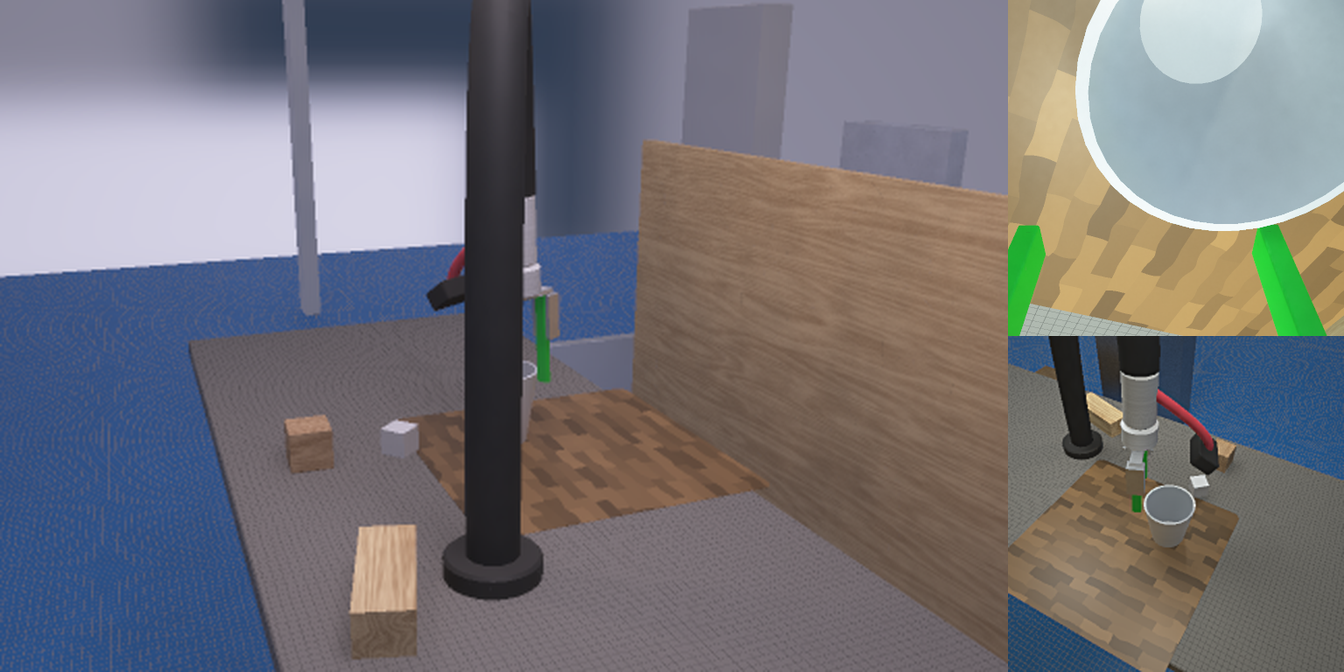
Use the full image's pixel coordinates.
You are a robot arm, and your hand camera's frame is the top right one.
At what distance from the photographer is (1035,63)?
0.540 ft

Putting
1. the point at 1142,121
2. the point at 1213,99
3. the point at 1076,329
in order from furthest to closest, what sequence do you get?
the point at 1076,329
the point at 1213,99
the point at 1142,121

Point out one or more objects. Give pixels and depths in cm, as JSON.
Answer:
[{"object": "cup", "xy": [1232, 105], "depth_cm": 15.7}]

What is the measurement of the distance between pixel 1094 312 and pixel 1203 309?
8.7 centimetres

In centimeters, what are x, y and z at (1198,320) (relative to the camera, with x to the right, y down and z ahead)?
(1.8, 12.7, 29.7)

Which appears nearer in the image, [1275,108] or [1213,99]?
[1275,108]

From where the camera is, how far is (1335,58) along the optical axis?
117mm

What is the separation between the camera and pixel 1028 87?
0.171m

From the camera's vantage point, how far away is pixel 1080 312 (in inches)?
10.96

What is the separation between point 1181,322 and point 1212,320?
0.084ft

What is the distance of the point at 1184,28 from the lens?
0.519 ft

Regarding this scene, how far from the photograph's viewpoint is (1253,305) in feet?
0.953

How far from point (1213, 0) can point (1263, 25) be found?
2.4 centimetres

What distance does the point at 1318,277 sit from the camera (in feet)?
0.908

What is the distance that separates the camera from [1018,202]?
21.1 centimetres

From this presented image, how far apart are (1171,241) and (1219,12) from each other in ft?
0.481

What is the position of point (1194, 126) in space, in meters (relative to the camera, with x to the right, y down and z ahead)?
(0.008, -0.017, 0.148)
